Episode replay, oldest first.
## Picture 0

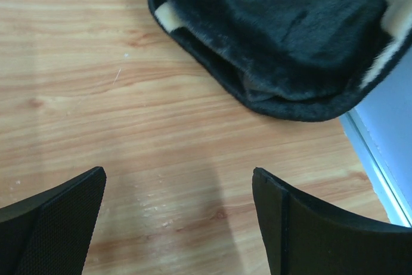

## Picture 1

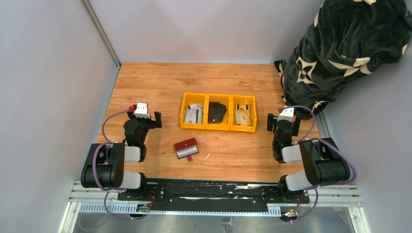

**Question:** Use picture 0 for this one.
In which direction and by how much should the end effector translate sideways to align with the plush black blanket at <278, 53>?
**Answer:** Roughly 0.070 m to the right.

